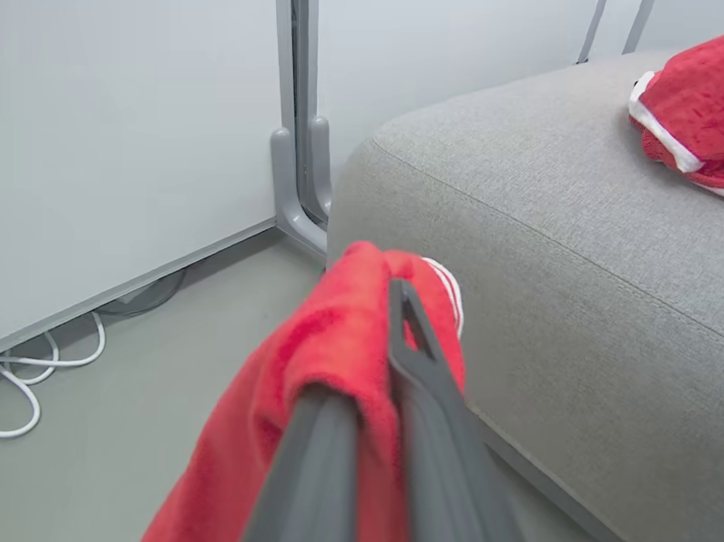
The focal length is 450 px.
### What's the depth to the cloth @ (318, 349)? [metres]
Judging by eye, the cloth @ (318, 349) is 0.076 meters from the camera.

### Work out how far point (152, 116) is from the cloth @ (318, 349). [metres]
As the crow flies, point (152, 116) to the cloth @ (318, 349) is 0.600 meters.

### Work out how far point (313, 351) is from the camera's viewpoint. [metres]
From the viewpoint of this photo, point (313, 351) is 0.076 meters away.

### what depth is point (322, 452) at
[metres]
Point (322, 452) lies at roughly 0.063 meters from the camera.

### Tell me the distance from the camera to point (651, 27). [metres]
The estimated depth of point (651, 27) from the camera is 1.222 meters.

